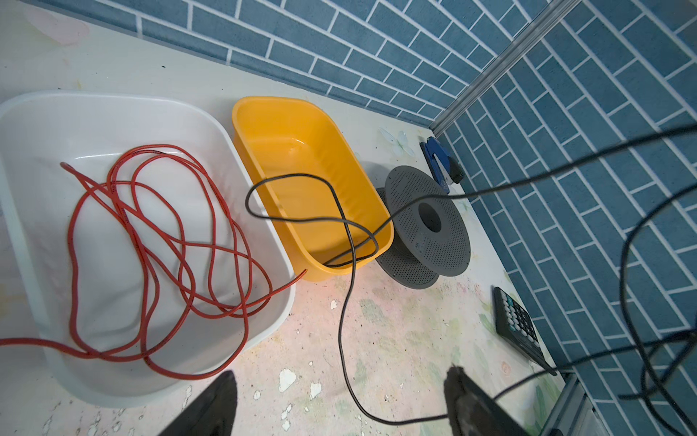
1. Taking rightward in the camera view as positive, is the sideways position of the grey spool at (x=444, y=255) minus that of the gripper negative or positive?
positive
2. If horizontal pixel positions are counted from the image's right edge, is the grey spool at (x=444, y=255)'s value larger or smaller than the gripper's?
smaller
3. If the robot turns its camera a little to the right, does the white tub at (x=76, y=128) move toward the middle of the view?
no
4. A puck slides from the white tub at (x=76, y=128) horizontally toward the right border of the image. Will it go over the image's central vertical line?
yes
